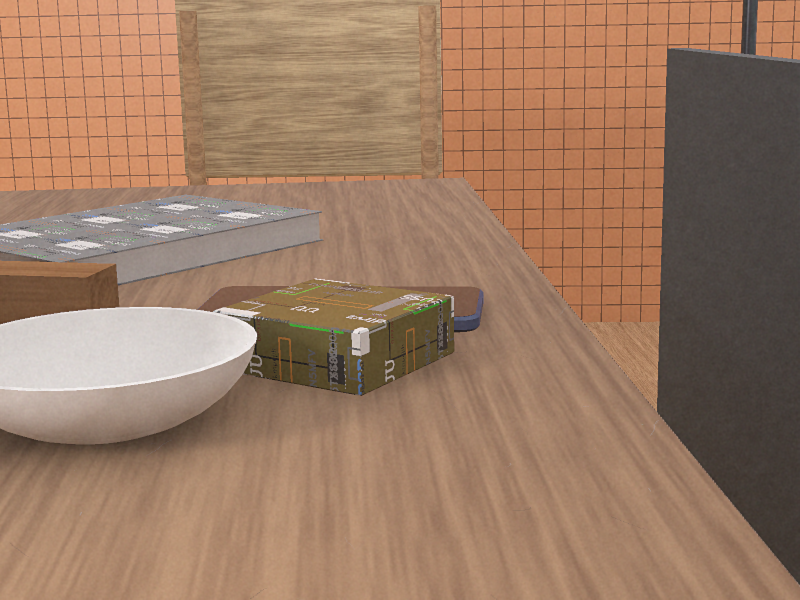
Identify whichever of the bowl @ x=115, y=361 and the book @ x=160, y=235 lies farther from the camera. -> The book.
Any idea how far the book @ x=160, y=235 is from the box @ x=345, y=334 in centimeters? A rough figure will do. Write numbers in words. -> Thirty-one centimetres.
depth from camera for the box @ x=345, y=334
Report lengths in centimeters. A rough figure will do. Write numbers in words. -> Fifty-two centimetres.
